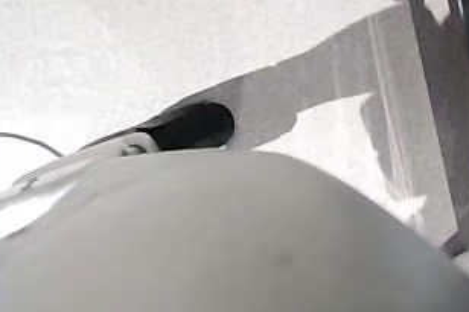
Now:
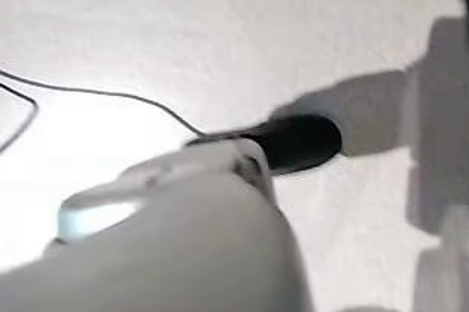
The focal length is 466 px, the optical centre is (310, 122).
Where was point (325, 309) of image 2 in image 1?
out of view
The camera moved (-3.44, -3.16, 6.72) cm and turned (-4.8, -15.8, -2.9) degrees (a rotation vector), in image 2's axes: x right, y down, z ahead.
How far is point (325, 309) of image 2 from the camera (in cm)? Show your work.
Match in image 1: out of view, so can't triangulate
Estimated depth ≈ 54.9 cm
